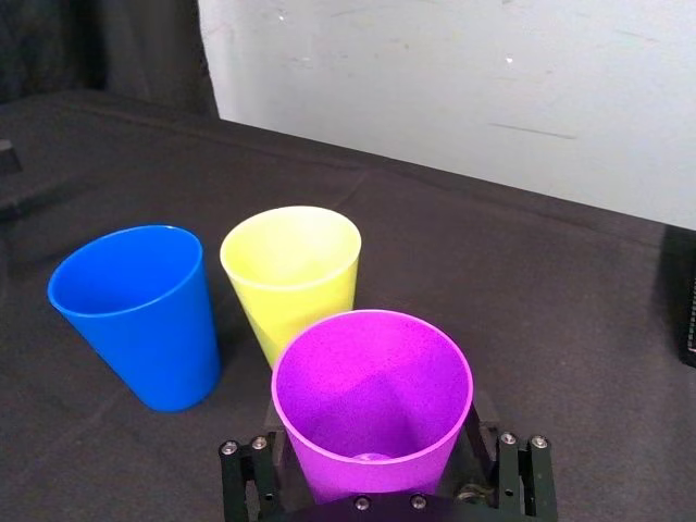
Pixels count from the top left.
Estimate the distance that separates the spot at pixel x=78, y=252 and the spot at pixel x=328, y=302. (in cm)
11.9

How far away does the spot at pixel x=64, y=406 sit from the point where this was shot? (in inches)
9.0

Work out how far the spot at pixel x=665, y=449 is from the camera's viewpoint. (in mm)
199

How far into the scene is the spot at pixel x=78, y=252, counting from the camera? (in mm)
196

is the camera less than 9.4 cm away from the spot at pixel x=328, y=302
no

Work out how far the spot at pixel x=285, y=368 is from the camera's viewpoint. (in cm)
15.2

